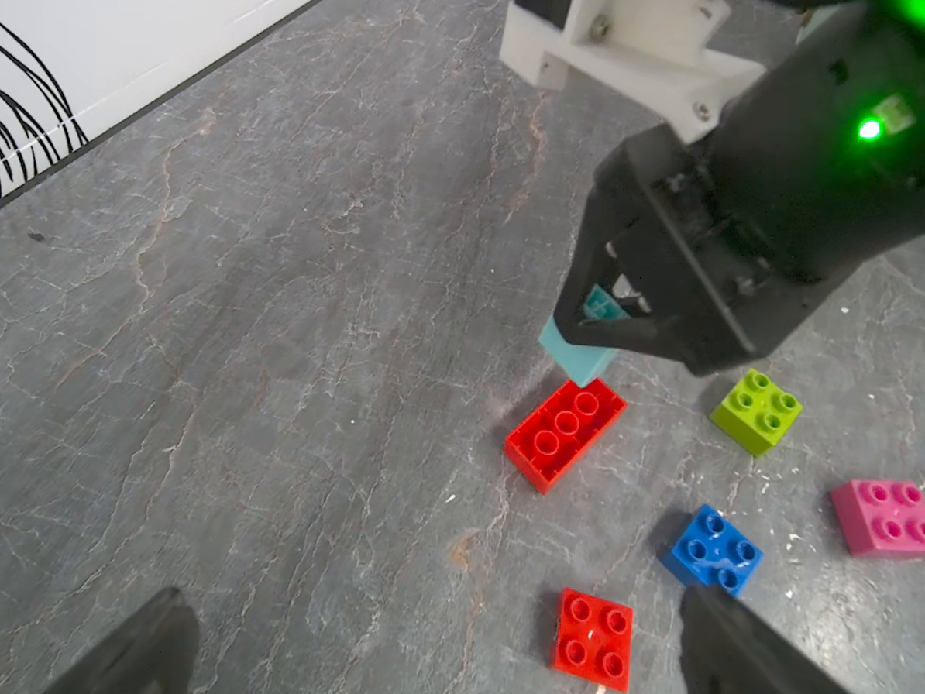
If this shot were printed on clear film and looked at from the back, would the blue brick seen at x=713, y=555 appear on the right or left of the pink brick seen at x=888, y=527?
right
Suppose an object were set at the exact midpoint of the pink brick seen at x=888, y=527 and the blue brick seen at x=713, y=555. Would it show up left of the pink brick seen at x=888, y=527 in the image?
yes
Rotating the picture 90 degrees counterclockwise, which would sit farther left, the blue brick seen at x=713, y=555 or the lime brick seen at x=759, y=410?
the lime brick
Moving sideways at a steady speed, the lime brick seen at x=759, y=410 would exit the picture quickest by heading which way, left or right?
right
